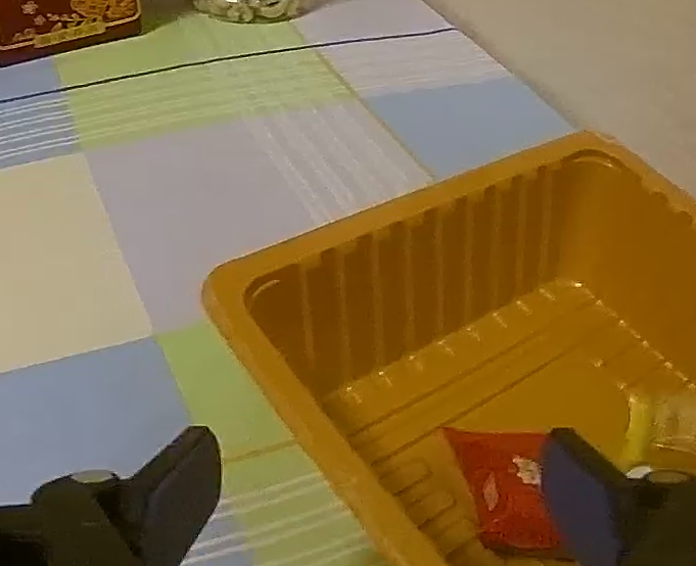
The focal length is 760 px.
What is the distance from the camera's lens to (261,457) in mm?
286

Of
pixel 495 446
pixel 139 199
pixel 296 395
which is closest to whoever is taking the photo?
pixel 296 395

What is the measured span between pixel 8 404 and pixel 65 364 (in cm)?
3.1

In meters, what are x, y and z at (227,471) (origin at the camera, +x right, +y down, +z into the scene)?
(-0.046, 0.071, 0.280)

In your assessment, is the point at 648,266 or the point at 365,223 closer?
the point at 365,223

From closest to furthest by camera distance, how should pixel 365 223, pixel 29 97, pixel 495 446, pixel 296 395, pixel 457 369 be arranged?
pixel 296 395
pixel 495 446
pixel 365 223
pixel 457 369
pixel 29 97

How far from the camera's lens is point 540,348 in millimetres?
334

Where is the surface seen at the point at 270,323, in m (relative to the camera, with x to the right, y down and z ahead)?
(-0.028, 0.014, 0.270)

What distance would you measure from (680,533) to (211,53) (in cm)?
47.1

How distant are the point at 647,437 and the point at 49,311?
0.262 metres

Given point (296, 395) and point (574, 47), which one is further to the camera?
point (574, 47)

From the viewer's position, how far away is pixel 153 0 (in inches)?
21.34

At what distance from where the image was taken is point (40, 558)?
0.086 meters

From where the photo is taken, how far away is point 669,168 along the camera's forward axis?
41.3 cm

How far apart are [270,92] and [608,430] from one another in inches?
11.39

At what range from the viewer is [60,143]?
1.362ft

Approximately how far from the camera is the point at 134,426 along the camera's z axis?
291mm

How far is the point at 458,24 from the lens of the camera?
558 mm

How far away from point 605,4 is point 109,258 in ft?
1.039

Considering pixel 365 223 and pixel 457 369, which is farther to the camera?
pixel 457 369

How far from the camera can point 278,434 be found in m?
0.294

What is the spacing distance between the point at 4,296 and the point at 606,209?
283 mm

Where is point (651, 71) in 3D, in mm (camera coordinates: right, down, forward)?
(174, -121, 404)
